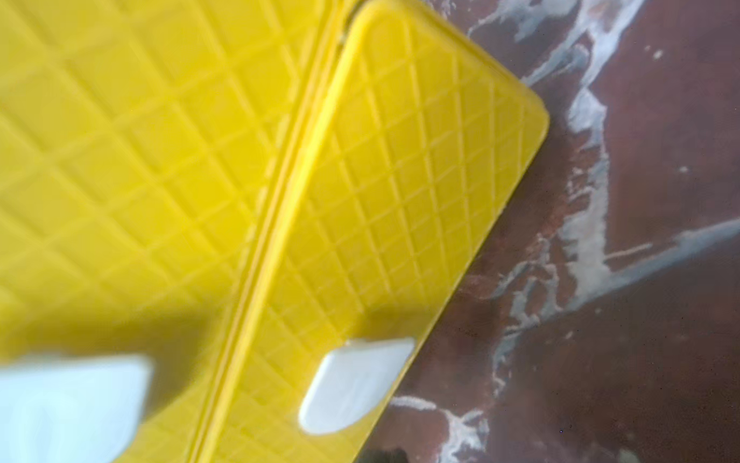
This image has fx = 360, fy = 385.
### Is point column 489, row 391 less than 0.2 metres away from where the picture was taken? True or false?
true

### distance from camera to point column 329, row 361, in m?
about 0.101 metres

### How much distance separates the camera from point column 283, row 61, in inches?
about 2.6 inches

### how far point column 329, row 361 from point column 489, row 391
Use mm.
about 57 millimetres

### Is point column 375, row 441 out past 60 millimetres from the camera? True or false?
true

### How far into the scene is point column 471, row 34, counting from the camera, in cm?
about 14.3 centimetres

